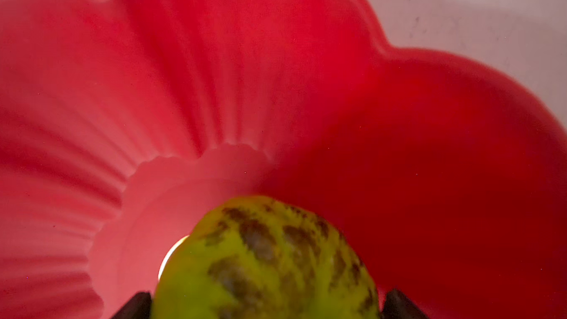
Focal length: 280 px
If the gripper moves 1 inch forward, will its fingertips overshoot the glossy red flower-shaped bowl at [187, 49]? No.
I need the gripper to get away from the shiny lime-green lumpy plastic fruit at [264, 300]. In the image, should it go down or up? Down.
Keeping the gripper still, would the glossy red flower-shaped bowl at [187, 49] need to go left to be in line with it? No.
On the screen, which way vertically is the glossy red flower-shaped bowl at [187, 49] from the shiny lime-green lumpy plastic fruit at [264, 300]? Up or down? Up.
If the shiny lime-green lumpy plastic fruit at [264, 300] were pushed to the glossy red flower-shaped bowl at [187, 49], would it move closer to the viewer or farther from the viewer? Farther.
